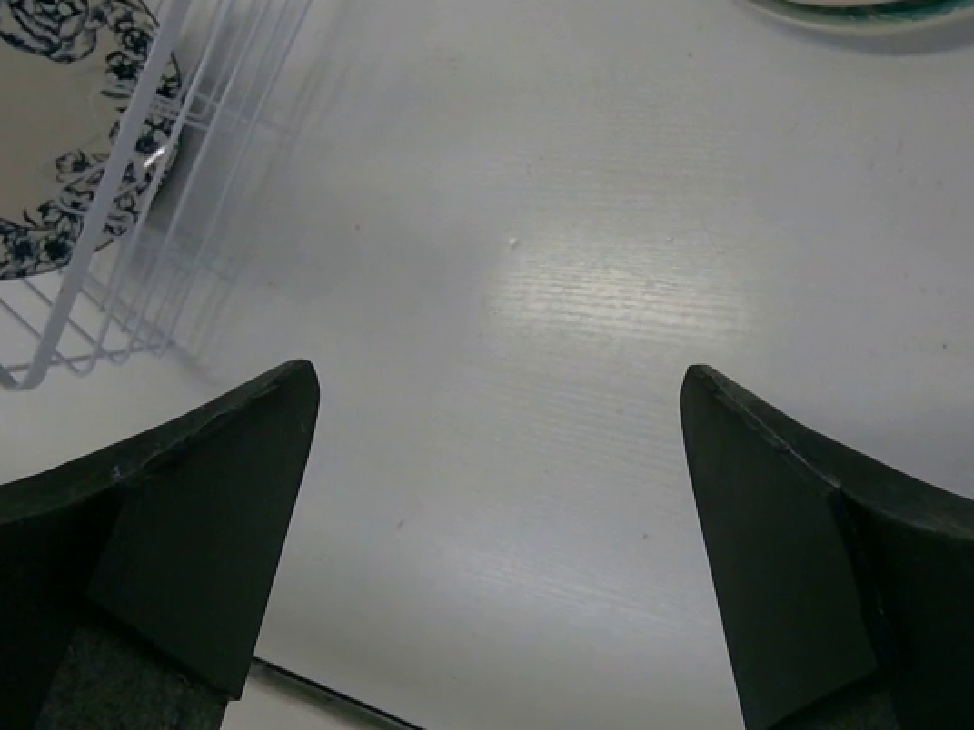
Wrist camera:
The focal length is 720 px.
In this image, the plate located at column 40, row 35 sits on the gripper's left.
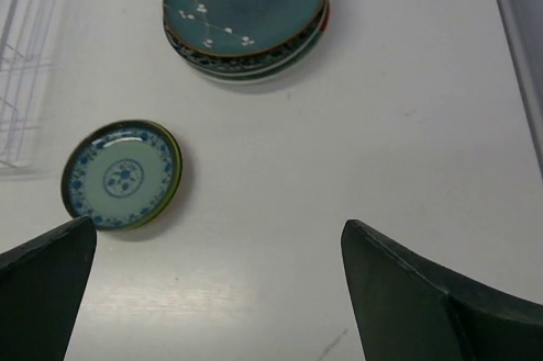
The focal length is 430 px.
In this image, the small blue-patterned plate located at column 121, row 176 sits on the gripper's left.
